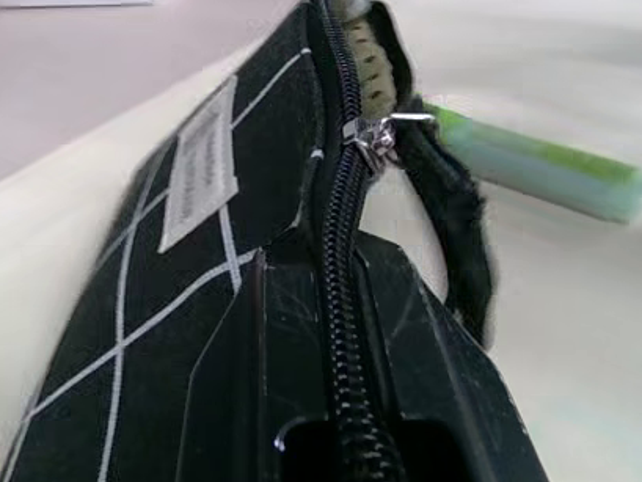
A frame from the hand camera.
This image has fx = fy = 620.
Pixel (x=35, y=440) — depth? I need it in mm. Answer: 149 mm
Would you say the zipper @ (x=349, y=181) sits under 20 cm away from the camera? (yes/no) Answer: yes
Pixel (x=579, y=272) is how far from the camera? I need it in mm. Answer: 212 mm
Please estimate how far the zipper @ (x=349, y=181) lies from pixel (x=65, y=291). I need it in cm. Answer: 15.1 cm
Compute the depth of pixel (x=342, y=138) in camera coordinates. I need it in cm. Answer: 10.9 cm
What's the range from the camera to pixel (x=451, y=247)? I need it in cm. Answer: 11.5 cm
